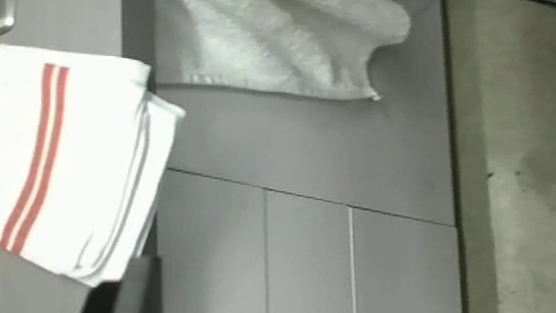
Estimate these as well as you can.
In this image, the depth of the spot at (471, 34) is roughly 137.6 centimetres.
The spot at (527, 7) appears at a camera distance of 133.0 centimetres.
Checking the spot at (373, 58) against the spot at (364, 15), the one with less depth is the spot at (364, 15).
From where the picture was taken, the spot at (142, 299) is about 13.3 centimetres away.
The spot at (396, 247) is at a depth of 100.2 centimetres.
The spot at (356, 173) has a depth from the camera of 93.4 centimetres.
The segment joining the spot at (396, 247) and the spot at (373, 58) has a length of 25.9 centimetres.
